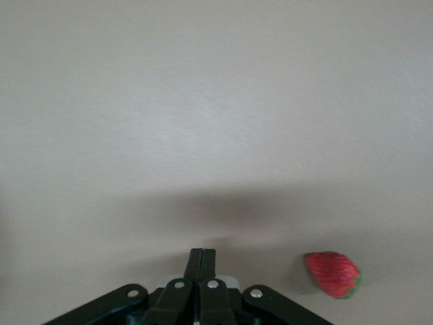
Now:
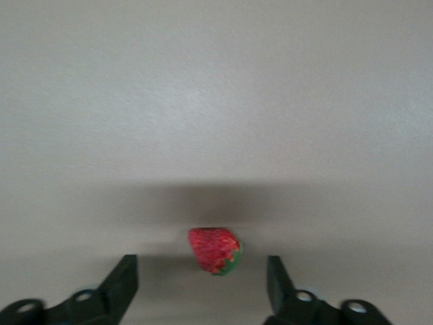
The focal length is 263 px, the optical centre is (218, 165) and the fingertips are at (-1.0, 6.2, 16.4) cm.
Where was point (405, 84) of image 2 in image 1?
out of view
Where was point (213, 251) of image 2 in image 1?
[336, 279]
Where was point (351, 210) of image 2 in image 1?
out of view
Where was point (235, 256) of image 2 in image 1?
[358, 283]
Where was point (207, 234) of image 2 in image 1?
[327, 263]
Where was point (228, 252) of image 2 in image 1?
[350, 279]
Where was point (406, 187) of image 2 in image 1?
out of view
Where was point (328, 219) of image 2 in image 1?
out of view
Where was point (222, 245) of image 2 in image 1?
[344, 273]
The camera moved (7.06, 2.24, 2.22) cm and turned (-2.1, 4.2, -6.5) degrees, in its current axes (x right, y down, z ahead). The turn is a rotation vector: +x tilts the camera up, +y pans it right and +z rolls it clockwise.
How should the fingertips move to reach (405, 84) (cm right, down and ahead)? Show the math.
In image 1: out of view, so can't triangulate
Estimated depth ≈ 19.7 cm
Right of the camera ≈ 14.2 cm
Down from the camera ≈ -6.1 cm
From the fingertips = (right, down, depth) − fingertips = (14.2, -6.1, 19.7) − (-1.0, 6.2, 16.4) = (15.2, -12.3, 3.3) cm
Between the fingers? no
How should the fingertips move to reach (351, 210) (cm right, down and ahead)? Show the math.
In image 1: out of view, so can't triangulate
Estimated depth ≈ 19.9 cm
Right of the camera = (x − centre x) × depth ÷ focal length = (351 − 218) × 19.9 ÷ 263 = 10.1 cm
Down from the camera = (y − centre y) × depth ÷ focal length = (210 − 165) × 19.9 ÷ 263 = 3.4 cm
From the fingertips = (right, down, depth) − fingertips = (10.1, 3.4, 19.9) − (-1.0, 6.2, 16.4) = (11.1, -2.8, 3.5) cm
Between the fingers? no
